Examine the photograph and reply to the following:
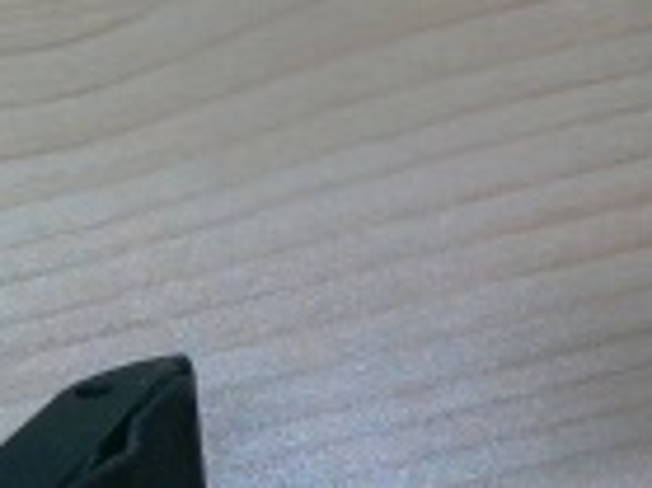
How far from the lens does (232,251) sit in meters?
0.13

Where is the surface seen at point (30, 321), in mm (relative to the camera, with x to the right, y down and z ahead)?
(-33, 9, 123)

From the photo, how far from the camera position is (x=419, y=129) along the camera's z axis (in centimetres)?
13.3

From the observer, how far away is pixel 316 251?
0.12m

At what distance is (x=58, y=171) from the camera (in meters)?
0.14

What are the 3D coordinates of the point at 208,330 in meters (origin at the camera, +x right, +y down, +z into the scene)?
(-0.013, 0.010, 0.119)

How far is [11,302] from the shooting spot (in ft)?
0.41

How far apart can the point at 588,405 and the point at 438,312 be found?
2.1 cm

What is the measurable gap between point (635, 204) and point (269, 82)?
0.05m

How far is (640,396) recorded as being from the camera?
0.351ft

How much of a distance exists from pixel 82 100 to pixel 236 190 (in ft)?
0.09

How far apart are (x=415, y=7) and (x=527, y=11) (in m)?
0.02

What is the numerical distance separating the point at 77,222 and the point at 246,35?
0.117 feet

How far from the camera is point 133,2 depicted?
153 millimetres

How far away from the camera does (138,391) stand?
8.3 cm

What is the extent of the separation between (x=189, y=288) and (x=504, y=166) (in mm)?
41

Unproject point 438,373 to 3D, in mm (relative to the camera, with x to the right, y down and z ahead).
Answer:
(13, 14, 112)

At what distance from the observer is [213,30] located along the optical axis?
5.82 inches
